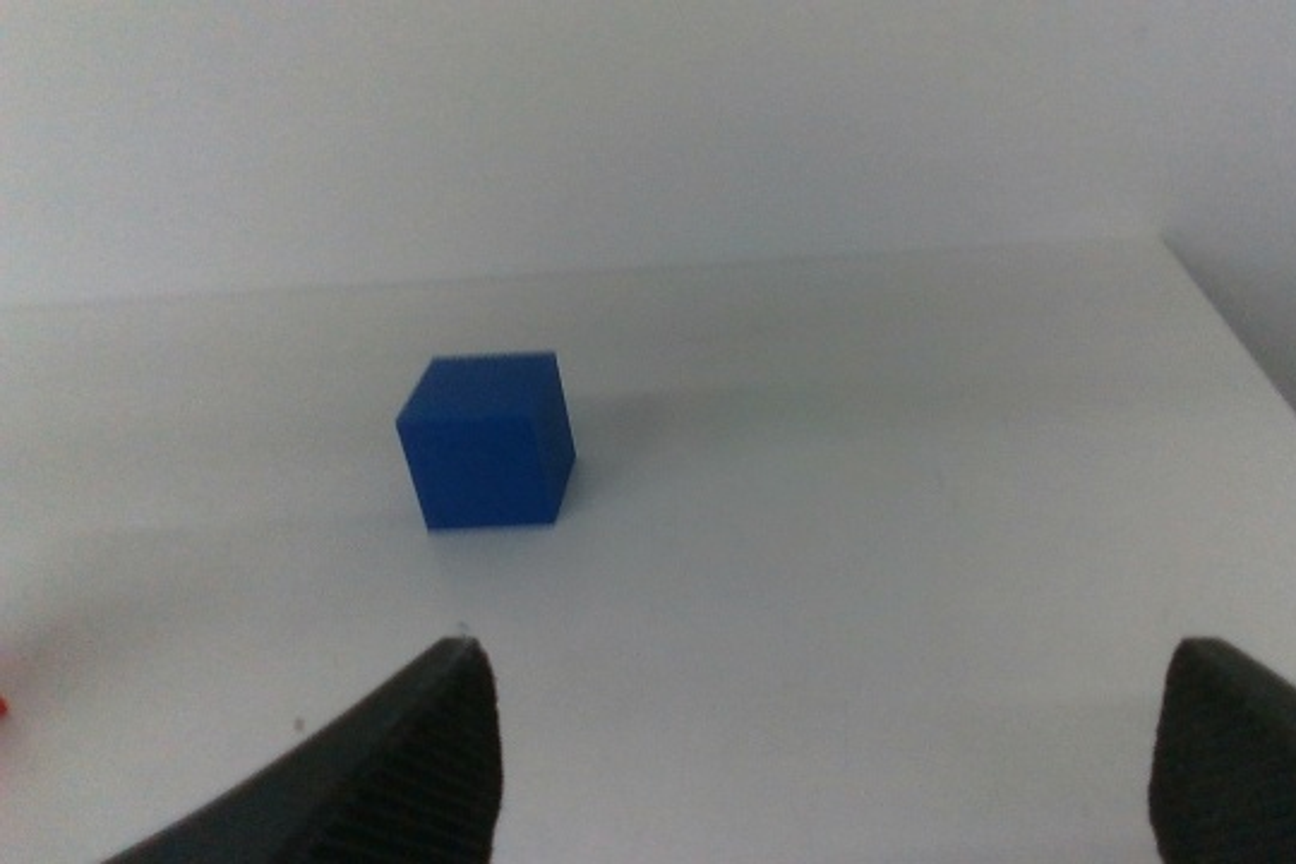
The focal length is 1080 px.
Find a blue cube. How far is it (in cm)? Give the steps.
Location: (488, 442)
Opposite edges: (481, 355), (490, 525)
Span in pixels = √((490 - 481)² + (525 - 355)²) = 170 px
Physical span ≈ 6.9 cm
Depth = focal length · physical span / span in pixels = 1080 · 6.9 / 170 = 43.8 cm
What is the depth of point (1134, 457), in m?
0.44
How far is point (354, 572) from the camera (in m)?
0.41
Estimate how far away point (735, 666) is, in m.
0.35
